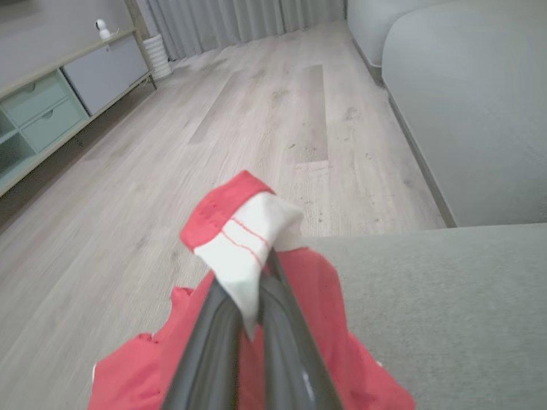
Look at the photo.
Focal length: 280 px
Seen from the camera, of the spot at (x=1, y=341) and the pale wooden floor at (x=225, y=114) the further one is the pale wooden floor at (x=225, y=114).
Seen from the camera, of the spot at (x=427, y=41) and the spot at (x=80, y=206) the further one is the spot at (x=80, y=206).
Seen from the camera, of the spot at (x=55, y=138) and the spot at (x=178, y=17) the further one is the spot at (x=178, y=17).
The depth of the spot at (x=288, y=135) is 1.33 meters.
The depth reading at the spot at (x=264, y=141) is 1.33 meters.
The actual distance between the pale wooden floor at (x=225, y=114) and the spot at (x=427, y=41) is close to 1.11 meters.
